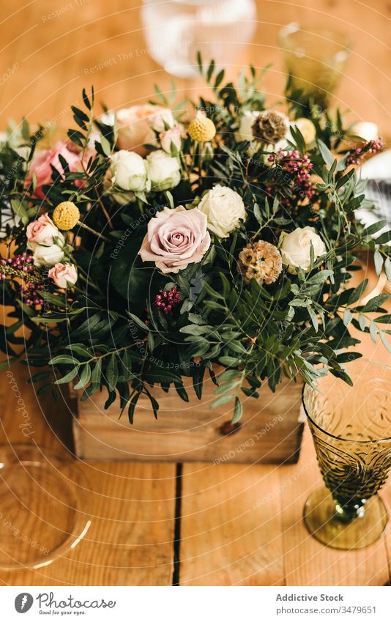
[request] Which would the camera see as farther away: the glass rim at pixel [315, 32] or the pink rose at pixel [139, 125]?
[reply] The glass rim
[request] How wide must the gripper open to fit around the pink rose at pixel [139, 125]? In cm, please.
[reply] 6.2 centimetres
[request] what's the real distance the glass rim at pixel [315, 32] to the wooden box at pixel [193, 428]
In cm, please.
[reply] 61.3 centimetres
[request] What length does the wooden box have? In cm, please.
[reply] 21.5 centimetres
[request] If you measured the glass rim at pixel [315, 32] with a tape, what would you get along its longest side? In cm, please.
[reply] 9.6 centimetres
